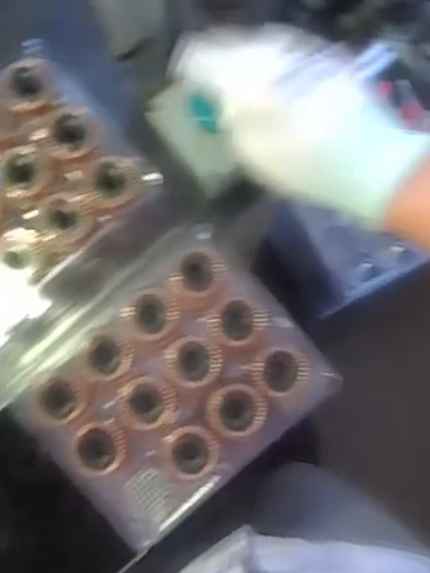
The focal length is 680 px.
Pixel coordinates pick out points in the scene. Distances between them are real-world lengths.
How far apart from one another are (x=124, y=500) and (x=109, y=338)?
118 mm

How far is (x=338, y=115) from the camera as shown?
374 mm

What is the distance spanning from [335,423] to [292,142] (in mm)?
803

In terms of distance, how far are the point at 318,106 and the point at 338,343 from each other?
30.03 inches

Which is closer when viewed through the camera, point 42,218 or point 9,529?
point 42,218

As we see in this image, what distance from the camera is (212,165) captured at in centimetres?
52.0

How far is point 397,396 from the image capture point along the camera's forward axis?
1040 millimetres

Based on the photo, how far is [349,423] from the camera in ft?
3.576

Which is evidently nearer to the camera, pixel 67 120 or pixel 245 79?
pixel 245 79

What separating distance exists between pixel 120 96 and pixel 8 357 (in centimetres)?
25.6

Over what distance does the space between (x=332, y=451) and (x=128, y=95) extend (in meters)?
0.712

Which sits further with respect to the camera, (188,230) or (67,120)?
(188,230)

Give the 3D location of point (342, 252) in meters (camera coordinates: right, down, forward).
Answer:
(0.165, -0.043, 0.871)

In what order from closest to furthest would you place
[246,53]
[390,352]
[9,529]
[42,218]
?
[246,53] < [42,218] < [9,529] < [390,352]

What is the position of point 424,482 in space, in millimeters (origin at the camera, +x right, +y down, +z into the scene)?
(309, 289, 994)

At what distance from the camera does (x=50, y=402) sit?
494mm

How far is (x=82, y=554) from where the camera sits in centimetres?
57.1

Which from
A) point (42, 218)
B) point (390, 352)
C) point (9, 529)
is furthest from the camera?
point (390, 352)

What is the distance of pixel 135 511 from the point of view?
49.1cm

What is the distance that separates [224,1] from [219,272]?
33.7 cm

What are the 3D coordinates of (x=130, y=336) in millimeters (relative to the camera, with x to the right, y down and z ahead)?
(-62, 38, 501)

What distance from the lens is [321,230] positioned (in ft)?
2.858

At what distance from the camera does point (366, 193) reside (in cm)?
37.1
